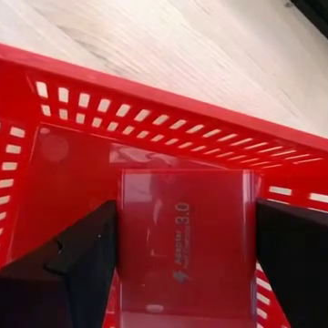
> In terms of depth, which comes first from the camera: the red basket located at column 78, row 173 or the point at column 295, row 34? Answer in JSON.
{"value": "red basket located at column 78, row 173"}
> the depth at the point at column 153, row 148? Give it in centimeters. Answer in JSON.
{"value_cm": 14.7}
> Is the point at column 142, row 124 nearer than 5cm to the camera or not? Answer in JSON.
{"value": false}
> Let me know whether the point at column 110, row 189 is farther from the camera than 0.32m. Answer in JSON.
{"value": false}
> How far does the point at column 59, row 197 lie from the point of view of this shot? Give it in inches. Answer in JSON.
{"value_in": 5.4}
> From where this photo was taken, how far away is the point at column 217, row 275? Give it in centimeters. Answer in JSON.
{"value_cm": 8.9}
